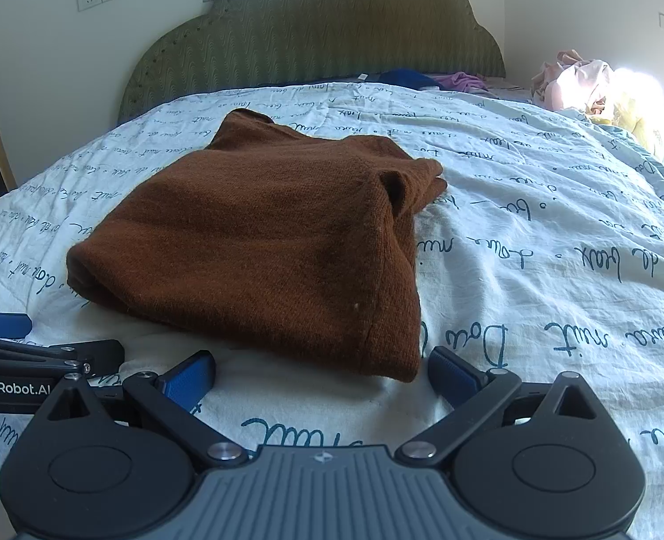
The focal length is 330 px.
[INFO] measured depth of the green padded headboard at (310, 46): 106.1 centimeters
[INFO] larger camera distance pixel (84, 321) or pixel (422, 57): pixel (422, 57)
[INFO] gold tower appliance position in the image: not in frame
